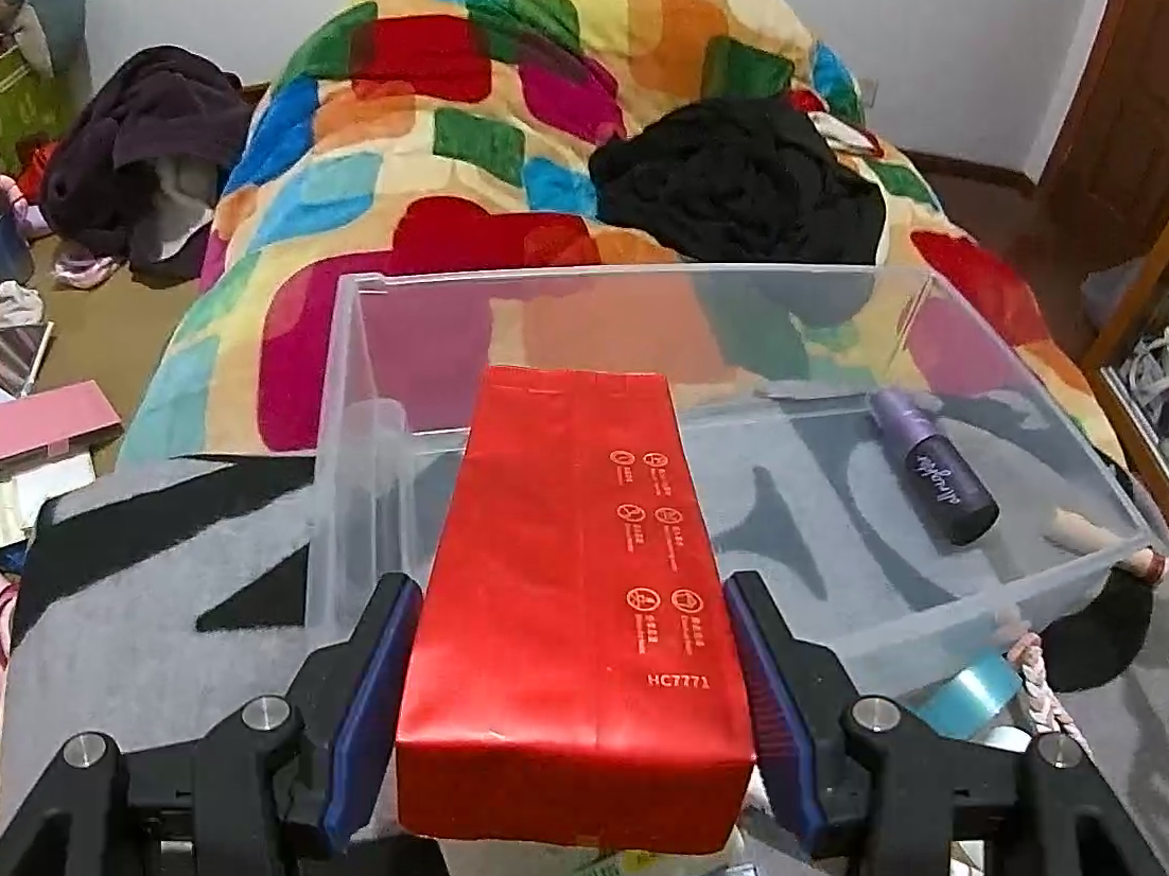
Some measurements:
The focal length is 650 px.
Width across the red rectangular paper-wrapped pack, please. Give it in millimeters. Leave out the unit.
50

